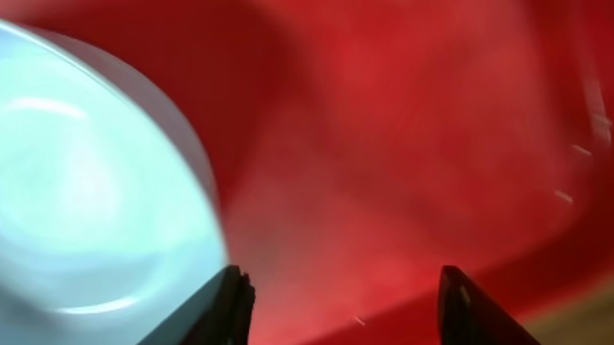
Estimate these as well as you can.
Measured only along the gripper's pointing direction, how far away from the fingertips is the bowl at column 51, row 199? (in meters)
0.038 m
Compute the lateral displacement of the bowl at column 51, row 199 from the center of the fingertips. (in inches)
left: 3.3 in
